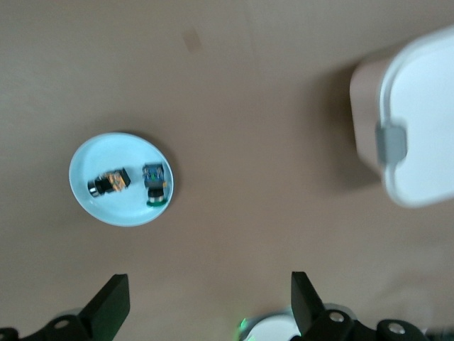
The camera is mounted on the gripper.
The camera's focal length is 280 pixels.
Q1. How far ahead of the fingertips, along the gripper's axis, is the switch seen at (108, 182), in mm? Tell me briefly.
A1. Approximately 335 mm.

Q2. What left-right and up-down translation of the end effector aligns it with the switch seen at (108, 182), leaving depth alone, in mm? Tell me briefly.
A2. Go 208 mm left and 16 mm up.

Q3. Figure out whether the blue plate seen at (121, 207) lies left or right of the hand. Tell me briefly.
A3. Left, I think.

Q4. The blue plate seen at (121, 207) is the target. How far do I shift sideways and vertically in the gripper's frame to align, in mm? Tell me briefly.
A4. Go 203 mm left and 37 mm down.

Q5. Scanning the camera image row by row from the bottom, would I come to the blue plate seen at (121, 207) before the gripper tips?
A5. No.

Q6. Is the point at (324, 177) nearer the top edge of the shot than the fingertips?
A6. Yes.

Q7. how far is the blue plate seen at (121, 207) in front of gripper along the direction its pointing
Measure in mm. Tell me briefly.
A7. About 376 mm along the axis.

